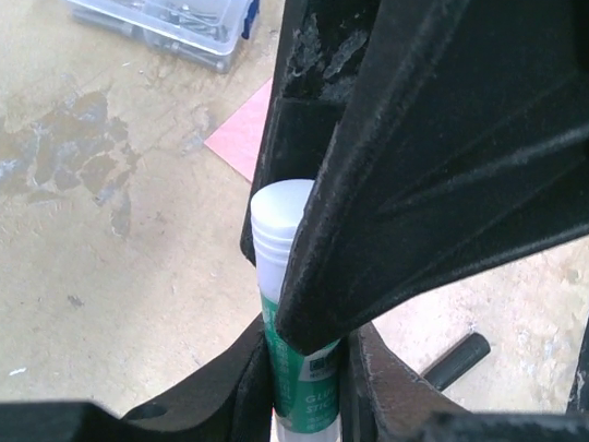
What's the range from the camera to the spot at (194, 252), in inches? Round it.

14 inches

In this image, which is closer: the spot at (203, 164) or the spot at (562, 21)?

the spot at (562, 21)

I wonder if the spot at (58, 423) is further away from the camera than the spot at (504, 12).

no

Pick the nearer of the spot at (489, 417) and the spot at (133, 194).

the spot at (489, 417)

